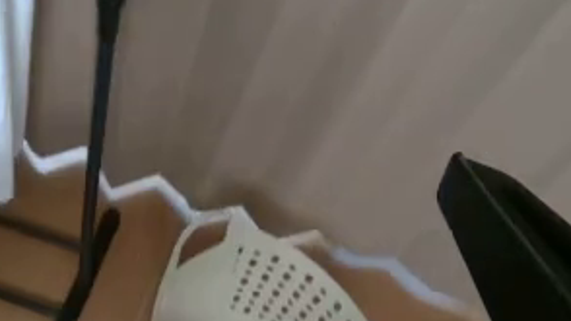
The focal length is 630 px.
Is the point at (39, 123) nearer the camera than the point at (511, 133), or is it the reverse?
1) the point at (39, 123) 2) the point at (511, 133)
2
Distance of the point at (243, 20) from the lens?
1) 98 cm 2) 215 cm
1
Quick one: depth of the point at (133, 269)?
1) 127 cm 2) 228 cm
1
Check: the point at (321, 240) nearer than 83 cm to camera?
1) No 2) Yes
1
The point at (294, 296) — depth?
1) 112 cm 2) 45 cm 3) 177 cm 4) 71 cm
1
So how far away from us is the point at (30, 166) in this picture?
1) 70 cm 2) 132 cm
2
